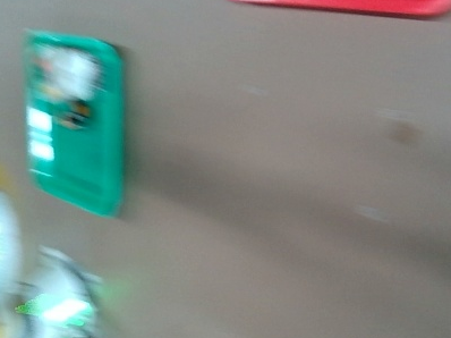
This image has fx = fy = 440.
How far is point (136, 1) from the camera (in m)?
0.727
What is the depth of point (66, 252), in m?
1.016
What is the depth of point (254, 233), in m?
0.692
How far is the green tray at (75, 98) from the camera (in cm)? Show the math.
Physical size ≈ 32.5 cm
Opposite edges: (74, 36), (74, 203)
Apparent size = 203 − 36 = 167 px
Depth = focal length × physical size ÷ apparent size = 440 × 32.5 ÷ 167 = 85.6 cm
